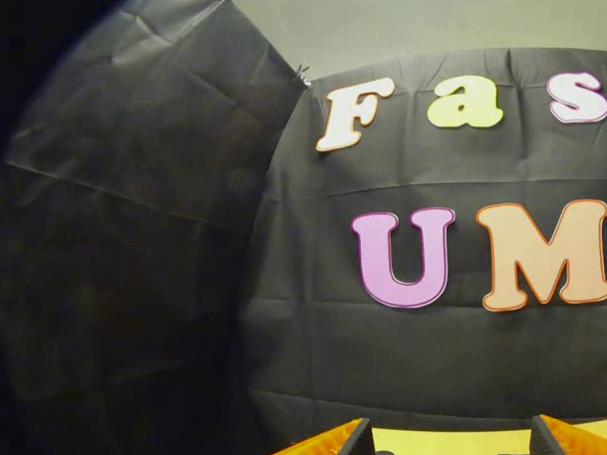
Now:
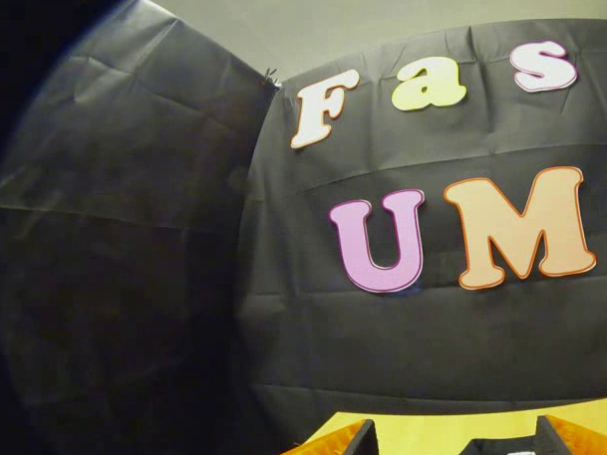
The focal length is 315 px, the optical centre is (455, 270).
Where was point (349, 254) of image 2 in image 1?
[369, 266]
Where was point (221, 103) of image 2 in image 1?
[253, 93]
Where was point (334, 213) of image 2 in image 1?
[357, 223]
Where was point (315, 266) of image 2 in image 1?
[330, 274]
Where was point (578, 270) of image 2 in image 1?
[595, 298]
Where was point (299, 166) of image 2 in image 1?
[322, 170]
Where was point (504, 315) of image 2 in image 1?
[521, 337]
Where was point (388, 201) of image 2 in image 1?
[417, 217]
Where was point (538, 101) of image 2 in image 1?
[571, 132]
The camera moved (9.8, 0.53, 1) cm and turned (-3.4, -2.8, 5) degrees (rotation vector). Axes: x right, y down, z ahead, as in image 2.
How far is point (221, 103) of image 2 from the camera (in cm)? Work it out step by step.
Same point in image 1: (253, 93)
Lens distortion: too large to triangulate
Estimated depth: about 65.1 cm
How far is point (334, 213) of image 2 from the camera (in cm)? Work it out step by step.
Same point in image 1: (357, 223)
Lens distortion: too large to triangulate
Estimated depth: about 83.6 cm
